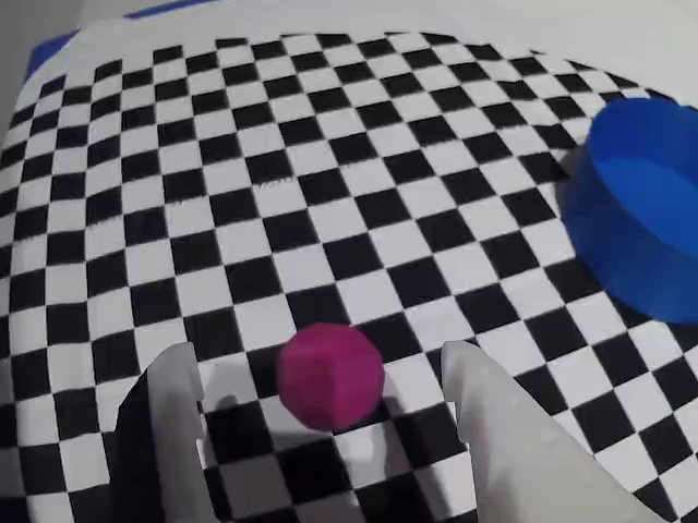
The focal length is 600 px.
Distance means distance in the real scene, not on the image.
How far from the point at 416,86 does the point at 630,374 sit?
0.187 meters

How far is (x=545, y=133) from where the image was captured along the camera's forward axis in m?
0.292

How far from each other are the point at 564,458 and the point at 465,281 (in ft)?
0.512

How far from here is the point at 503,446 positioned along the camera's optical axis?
0.085m

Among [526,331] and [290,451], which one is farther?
[526,331]

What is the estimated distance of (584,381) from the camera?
0.207m

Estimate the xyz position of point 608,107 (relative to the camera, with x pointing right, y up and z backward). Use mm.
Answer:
(96, 67, -245)

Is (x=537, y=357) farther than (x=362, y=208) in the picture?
No

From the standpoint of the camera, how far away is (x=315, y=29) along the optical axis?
34.6 cm

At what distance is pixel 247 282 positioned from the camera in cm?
22.7

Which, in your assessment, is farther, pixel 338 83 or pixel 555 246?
pixel 338 83

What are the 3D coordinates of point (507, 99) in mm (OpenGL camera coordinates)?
(62, 84, -307)

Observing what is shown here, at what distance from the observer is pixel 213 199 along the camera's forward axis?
0.831 ft

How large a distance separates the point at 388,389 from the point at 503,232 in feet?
0.284

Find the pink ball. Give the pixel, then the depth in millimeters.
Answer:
(329, 376), 175 millimeters

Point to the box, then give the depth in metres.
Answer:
(644, 233), 0.200 metres

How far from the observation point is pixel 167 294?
0.220 metres

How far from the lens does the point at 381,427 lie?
0.638ft

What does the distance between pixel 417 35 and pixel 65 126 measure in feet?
0.715
